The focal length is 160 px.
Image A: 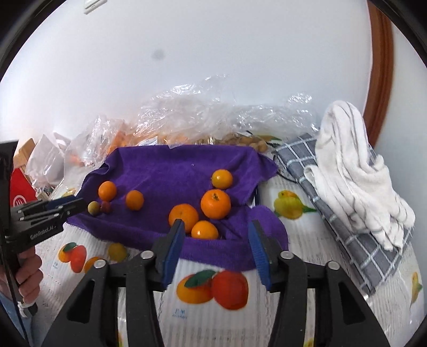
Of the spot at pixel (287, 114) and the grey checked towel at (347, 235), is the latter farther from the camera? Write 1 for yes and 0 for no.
0
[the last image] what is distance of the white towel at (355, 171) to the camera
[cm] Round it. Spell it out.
eighteen centimetres
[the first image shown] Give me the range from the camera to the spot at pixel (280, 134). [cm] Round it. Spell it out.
thirty-five centimetres
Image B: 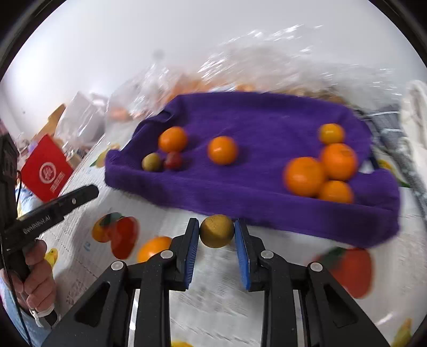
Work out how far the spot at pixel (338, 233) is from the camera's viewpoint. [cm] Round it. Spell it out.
eleven centimetres
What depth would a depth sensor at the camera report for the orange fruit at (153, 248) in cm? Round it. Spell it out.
twelve centimetres
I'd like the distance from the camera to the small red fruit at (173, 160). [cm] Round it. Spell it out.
nineteen centimetres
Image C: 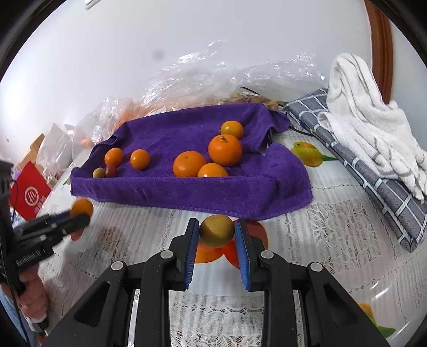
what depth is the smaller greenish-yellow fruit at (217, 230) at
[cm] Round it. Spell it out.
eleven centimetres
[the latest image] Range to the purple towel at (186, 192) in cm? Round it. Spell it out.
sixteen centimetres
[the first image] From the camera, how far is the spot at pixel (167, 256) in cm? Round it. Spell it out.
seven centimetres
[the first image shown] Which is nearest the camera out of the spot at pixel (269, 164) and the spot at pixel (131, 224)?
the spot at pixel (131, 224)
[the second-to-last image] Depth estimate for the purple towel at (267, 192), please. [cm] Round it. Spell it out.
twelve centimetres
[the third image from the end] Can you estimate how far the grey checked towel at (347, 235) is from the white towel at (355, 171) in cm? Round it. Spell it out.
nine centimetres
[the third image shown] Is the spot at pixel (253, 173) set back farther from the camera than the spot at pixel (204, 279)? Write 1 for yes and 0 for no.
1
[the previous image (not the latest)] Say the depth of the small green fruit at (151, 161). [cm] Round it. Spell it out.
nineteen centimetres
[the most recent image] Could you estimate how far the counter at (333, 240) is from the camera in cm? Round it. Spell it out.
twelve centimetres
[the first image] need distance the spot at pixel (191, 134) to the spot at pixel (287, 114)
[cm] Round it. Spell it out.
twenty centimetres
